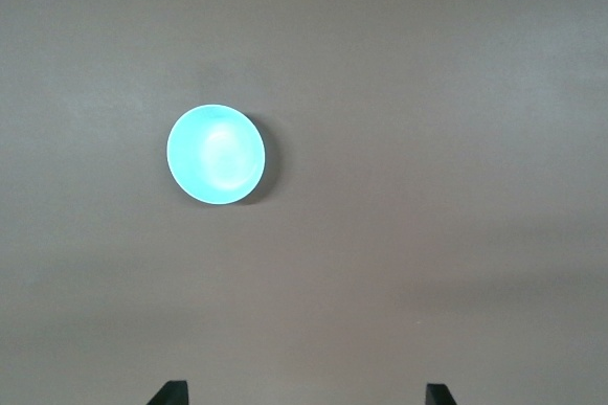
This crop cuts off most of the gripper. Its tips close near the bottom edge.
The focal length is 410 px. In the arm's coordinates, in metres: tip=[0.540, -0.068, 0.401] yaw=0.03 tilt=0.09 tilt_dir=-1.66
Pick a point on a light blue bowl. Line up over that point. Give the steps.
Light blue bowl: pixel (215, 143)
Where the gripper would land: (329, 228)
Error right in the picture ≈ -0.149 m
Error up in the picture ≈ 0.115 m
Picture right, in the arm's axes = (cos(yaw), sin(yaw)) = (cos(0.03), sin(0.03)) = (1.000, 0.030)
Picture up, in the arm's axes = (-sin(yaw), cos(yaw)) = (-0.030, 1.000)
Move = error right × picture right + error up × picture up = -0.149 × (1.000, 0.030) + 0.115 × (-0.030, 1.000) = (-0.152, 0.111) m
Target = tip + move = (0.540, -0.068) + (-0.152, 0.111) = (0.388, 0.043) m
Length of the move = √((-0.152)² + 0.111²) = 0.188 m
Already lined up (within 0.02 m)? 0.188 ≥ 0.02, so no
